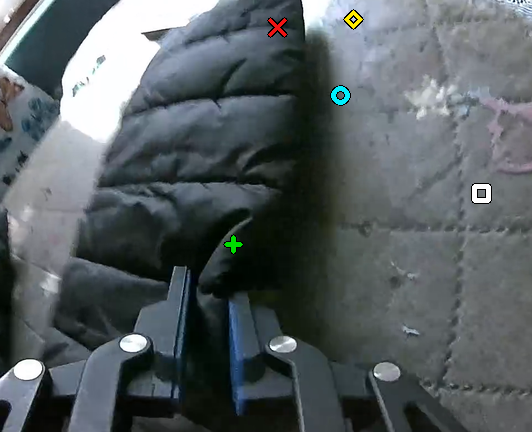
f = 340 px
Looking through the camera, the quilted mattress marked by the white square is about 10.3 centimeters away.
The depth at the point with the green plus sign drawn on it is 11.0 centimeters.
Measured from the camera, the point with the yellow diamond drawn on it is 16.0 centimeters away.
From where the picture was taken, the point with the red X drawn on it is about 14.8 centimeters away.
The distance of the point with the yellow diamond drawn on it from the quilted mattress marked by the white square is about 11.7 centimeters.
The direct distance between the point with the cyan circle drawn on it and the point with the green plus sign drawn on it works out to 8.8 centimeters.
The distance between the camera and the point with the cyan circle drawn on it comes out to 14.9 centimeters.
